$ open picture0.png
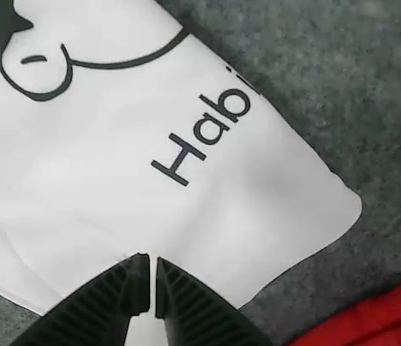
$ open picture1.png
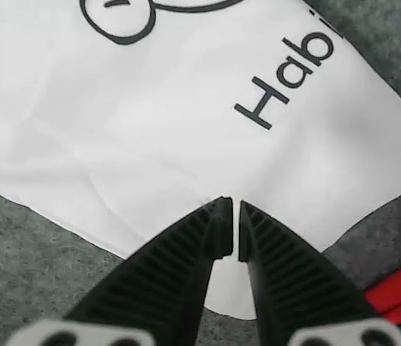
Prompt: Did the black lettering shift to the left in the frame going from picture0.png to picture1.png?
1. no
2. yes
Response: 1

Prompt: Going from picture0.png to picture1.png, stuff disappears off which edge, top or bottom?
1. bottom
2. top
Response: 2

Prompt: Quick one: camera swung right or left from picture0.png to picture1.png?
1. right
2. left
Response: 2

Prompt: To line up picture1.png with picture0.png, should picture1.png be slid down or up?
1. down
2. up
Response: 1

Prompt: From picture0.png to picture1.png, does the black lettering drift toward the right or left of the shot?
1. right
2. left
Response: 1

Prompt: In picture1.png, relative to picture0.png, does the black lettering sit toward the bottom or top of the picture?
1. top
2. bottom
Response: 1

